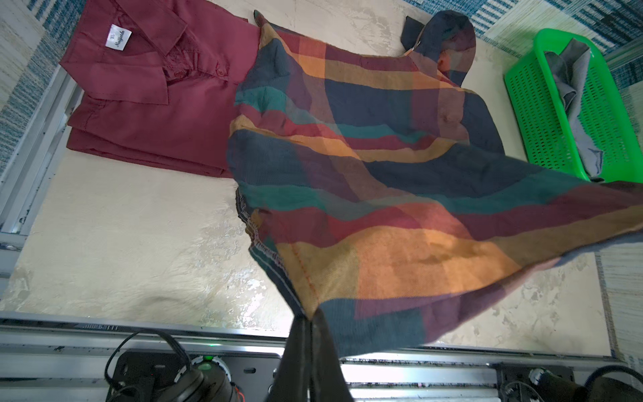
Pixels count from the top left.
Is the point at [255, 122] nearer than 30 inches to the camera or not? Format: JSON Answer: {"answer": true}
camera to the point at [178, 41] distance pls
(Unit: inches) Format: JSON Answer: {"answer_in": 13.0}
Report the depth value at the point at [56, 207]. (Unit: inches) Format: JSON Answer: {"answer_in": 11.1}
What distance is the point at [201, 156] from the camera at, in inches? Format: JSON Answer: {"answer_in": 12.6}
Can you tell how far the point at [456, 134] is from the camera, in inches? Format: JSON Answer: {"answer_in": 16.9}
Does the gap between the lens and the point at [234, 83] exceed 9 inches? Format: JSON Answer: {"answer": true}
In this picture, how far from the camera is the point at [210, 155], in inches? Format: JSON Answer: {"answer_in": 12.8}
Checking: how far is the point at [178, 41] from the point at [201, 156], in inches? Format: JSON Answer: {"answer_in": 6.5}
